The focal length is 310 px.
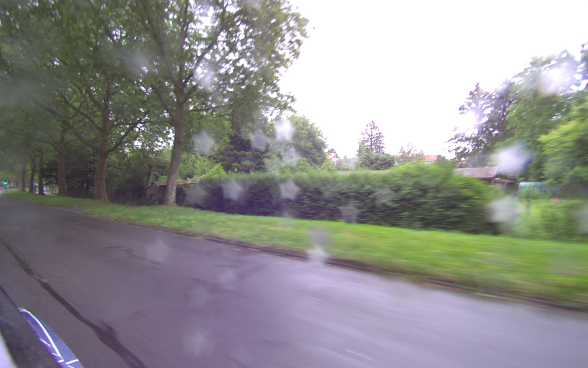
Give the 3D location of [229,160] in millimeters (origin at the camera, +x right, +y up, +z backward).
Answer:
(-8624, 3209, -44139)

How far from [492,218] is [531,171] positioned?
34.7m

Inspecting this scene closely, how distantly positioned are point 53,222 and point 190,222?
6.62 m

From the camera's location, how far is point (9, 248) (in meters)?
7.29

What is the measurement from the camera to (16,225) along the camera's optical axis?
38.5 feet

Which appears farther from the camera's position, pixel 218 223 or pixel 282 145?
pixel 282 145

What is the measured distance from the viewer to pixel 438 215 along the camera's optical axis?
12.0 meters

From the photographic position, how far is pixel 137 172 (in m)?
33.8

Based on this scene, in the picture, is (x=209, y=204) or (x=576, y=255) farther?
(x=209, y=204)

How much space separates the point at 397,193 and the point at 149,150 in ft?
123

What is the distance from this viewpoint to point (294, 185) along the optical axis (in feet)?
56.0

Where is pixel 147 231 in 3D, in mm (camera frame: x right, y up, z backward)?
(-4602, -1547, -9910)

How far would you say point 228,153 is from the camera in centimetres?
4414

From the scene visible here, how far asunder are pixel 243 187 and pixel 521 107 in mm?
31722

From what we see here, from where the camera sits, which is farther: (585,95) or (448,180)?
(585,95)

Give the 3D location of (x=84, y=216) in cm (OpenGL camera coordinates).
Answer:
(-1005, -160, -1495)

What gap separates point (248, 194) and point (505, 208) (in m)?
13.4

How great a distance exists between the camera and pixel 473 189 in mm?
12125

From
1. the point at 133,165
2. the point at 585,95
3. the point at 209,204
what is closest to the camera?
the point at 209,204

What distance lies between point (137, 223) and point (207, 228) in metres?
4.57

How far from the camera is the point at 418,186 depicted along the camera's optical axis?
41.4ft

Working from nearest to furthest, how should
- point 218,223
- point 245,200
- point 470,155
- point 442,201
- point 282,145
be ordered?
point 218,223, point 442,201, point 245,200, point 470,155, point 282,145

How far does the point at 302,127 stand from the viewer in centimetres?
7698
